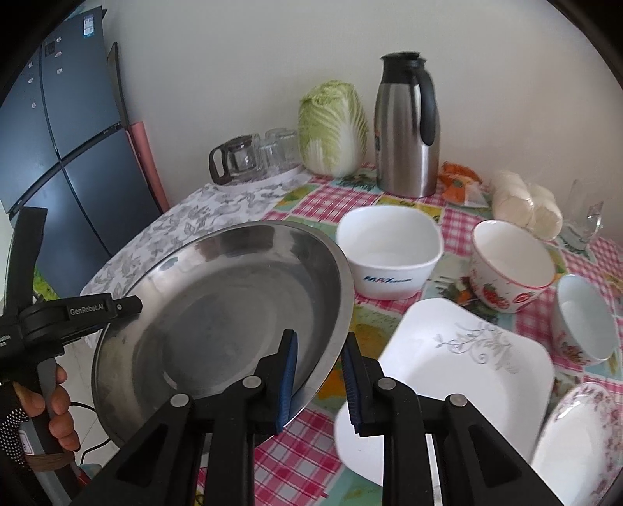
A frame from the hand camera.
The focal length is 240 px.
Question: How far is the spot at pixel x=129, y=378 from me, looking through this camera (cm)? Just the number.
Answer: 15.4

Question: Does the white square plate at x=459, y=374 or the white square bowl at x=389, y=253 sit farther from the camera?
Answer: white square bowl

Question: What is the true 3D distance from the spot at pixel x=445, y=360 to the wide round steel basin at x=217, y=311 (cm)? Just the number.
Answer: 21.1

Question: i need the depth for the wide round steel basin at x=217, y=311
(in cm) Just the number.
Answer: 20.2

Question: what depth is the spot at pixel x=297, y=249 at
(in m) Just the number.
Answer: 0.197

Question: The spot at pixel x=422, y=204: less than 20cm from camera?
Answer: nope

